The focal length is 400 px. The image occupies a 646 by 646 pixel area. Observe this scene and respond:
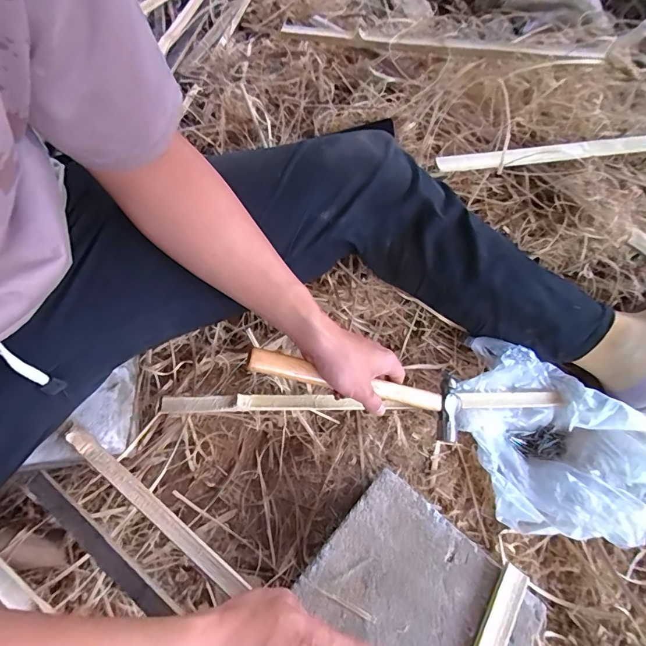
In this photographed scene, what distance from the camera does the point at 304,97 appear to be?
0.661 m

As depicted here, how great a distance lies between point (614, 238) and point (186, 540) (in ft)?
1.968

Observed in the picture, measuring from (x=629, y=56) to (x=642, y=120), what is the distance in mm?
101

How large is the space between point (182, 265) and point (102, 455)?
22.2 centimetres

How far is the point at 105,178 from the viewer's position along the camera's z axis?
0.345m

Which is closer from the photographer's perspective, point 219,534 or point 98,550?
point 98,550

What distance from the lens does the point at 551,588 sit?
478mm

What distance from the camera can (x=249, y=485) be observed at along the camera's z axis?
0.521 meters

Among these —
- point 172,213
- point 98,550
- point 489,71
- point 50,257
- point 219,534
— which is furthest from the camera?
point 489,71

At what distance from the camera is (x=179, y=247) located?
36.3 centimetres

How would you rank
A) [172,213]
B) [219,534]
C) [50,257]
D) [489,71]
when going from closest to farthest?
[50,257] < [172,213] < [219,534] < [489,71]

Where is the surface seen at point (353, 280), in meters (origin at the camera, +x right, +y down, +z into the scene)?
(0.042, -0.059, 0.551)

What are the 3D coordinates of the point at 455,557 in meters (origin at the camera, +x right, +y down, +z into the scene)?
(0.138, 0.245, 0.416)

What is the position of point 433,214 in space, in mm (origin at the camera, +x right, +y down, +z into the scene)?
(130, -127, 465)

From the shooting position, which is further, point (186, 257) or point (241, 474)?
point (241, 474)

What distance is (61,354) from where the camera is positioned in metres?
0.342

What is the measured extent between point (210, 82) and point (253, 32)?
188 millimetres

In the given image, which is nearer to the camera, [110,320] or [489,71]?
[110,320]

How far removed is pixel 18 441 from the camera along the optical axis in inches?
13.03

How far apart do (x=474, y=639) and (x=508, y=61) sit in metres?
0.709

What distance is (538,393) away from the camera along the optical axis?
0.533 metres

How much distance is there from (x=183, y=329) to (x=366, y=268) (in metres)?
0.271

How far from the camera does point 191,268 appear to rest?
380 mm
